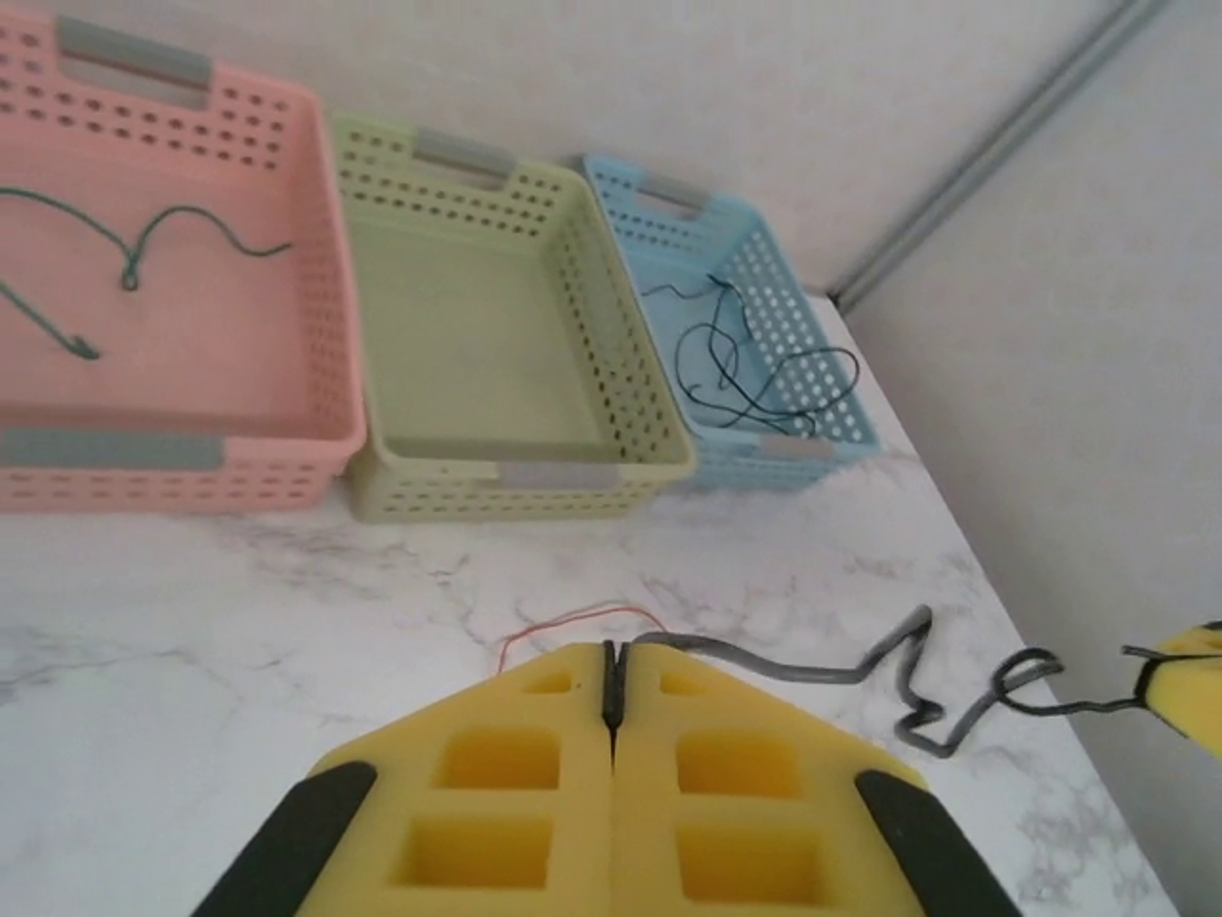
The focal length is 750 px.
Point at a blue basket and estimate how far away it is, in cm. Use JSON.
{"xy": [718, 237], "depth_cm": 74.7}
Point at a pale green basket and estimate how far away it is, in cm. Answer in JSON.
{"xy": [520, 402], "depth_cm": 54.8}
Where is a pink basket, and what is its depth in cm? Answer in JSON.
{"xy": [218, 402], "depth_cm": 42.9}
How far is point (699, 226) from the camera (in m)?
0.73
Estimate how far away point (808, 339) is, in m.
0.68
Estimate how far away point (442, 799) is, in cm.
6.1
